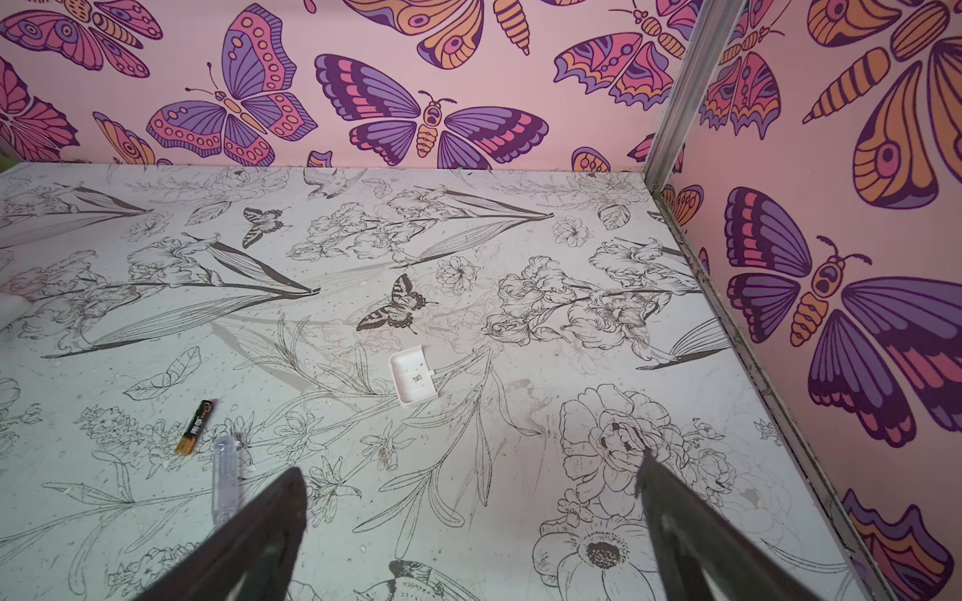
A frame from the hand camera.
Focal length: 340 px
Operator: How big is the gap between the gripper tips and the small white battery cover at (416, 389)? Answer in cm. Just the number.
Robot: 23.7
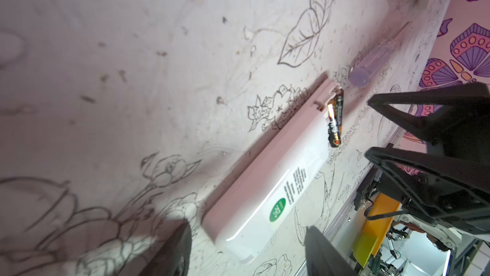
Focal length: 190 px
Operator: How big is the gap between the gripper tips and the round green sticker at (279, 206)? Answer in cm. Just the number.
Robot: 3.4
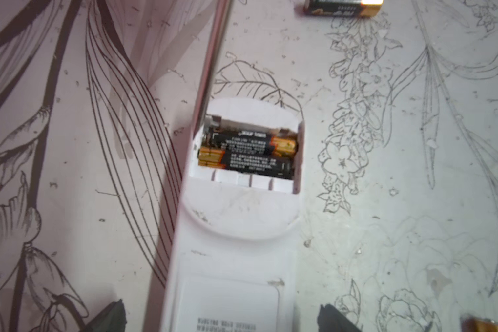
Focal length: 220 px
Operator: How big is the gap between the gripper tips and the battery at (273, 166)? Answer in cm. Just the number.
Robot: 6.7
